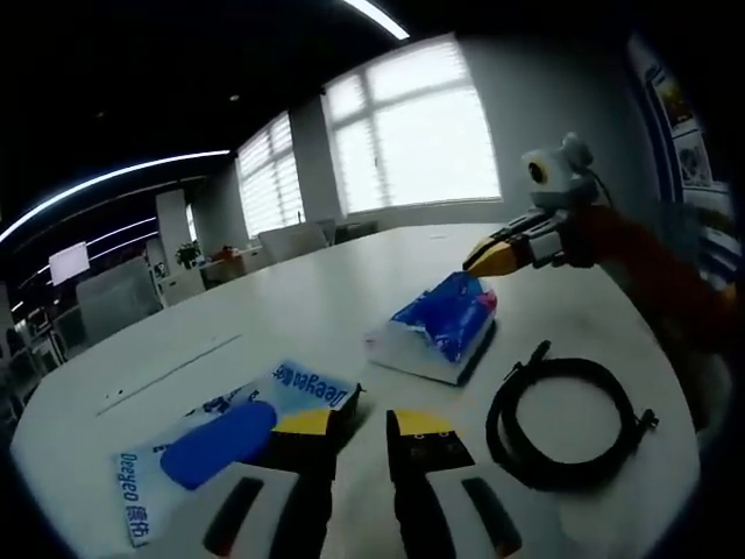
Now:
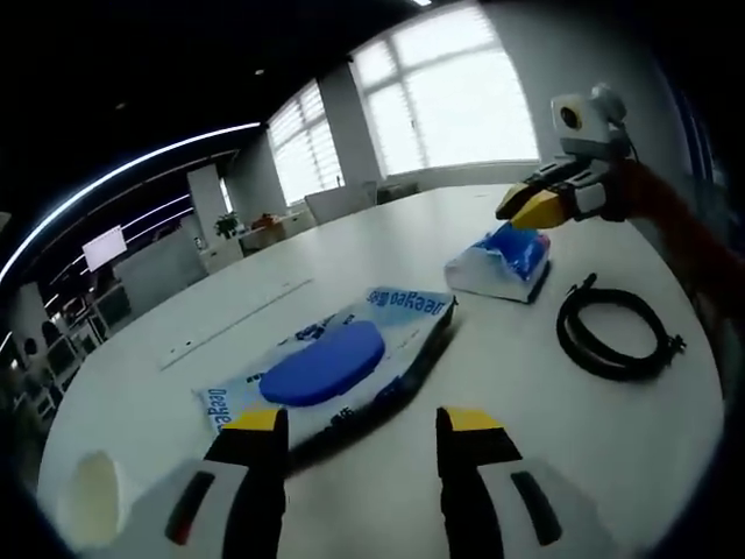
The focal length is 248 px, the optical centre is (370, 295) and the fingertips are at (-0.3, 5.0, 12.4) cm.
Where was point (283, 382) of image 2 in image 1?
[182, 460]
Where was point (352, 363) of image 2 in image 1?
[242, 451]
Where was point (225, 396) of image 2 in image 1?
[135, 462]
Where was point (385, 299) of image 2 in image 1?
[290, 378]
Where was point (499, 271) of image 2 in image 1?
[423, 349]
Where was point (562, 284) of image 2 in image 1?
[507, 354]
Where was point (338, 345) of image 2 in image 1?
[234, 426]
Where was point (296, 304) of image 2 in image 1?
[219, 363]
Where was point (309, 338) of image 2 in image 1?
[215, 411]
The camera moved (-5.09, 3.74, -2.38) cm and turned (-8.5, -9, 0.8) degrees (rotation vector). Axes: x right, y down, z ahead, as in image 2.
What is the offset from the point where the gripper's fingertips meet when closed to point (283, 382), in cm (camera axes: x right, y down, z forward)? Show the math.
In image 1: (182, 460)
Lens distortion: too large to triangulate
Depth by eye ~ 16.5 cm
Right of the camera ~ -6.3 cm
Down from the camera ~ 6.3 cm
Offset = (right, down, depth) - fingertips = (-6.3, 6.3, 16.5) - (-0.3, 5.0, 12.4) = (-6.0, 1.3, 4.1) cm
Between the fingers? no
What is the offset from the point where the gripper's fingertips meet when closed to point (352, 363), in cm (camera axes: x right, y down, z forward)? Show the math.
In image 1: (242, 451)
Lens distortion: too large to triangulate
Depth by eye ~ 16.8 cm
Right of the camera = (x - centre x) * depth / focal length = (352 - 370) * 16.8 / 248 = -1.2 cm
Down from the camera = (y - centre y) * depth / focal length = (363 - 295) * 16.8 / 248 = 4.6 cm
Offset = (right, down, depth) - fingertips = (-1.2, 4.6, 16.8) - (-0.3, 5.0, 12.4) = (-0.9, -0.4, 4.4) cm
Between the fingers? no
